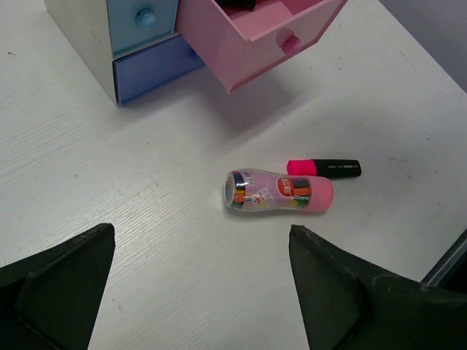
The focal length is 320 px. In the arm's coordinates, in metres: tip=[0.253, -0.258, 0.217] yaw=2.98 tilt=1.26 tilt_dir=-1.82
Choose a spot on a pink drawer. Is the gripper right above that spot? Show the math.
Pink drawer: pixel (241, 44)
Where the gripper would land: (160, 279)
Error right in the picture: about 0.045 m
Error up in the picture: about 0.183 m
Picture right, in the arm's axes = (cos(yaw), sin(yaw)) = (cos(2.98), sin(2.98)) = (-0.987, 0.161)
Picture up, in the arm's axes = (-sin(yaw), cos(yaw)) = (-0.161, -0.987)
Move = error right * picture right + error up * picture up = 0.045 * (-0.987, 0.161) + 0.183 * (-0.161, -0.987) = (-0.074, -0.173) m
New position = tip + move = (0.253, -0.258) + (-0.074, -0.173) = (0.179, -0.431) m
Length of the move = sqrt((-0.074)^2 + (-0.173)^2) = 0.188 m
Lined up (within 0.02 m)? 0.188 >= 0.02, so no
